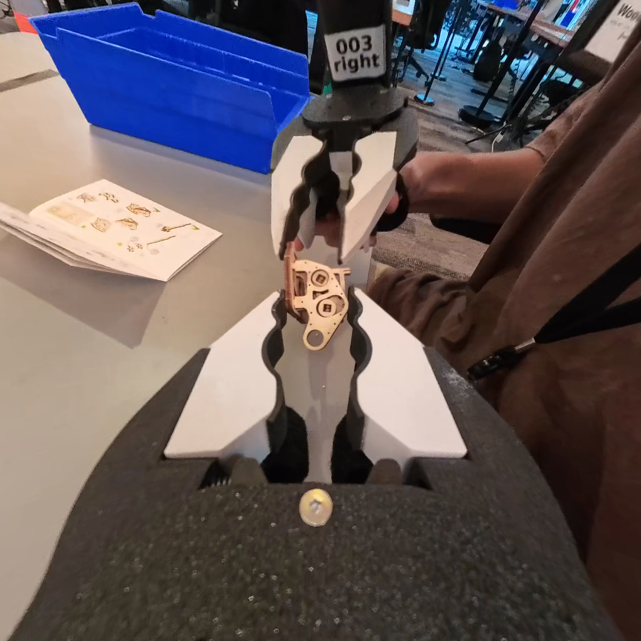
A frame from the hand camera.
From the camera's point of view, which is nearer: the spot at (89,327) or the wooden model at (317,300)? the wooden model at (317,300)
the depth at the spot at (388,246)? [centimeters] roughly 142.2 centimeters
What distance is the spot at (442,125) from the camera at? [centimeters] roughly 275.2 centimeters
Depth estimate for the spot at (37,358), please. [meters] roughly 0.199 meters
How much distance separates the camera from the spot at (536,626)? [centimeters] roughly 3.8 centimeters
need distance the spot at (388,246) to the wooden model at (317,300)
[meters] roughly 1.394 meters
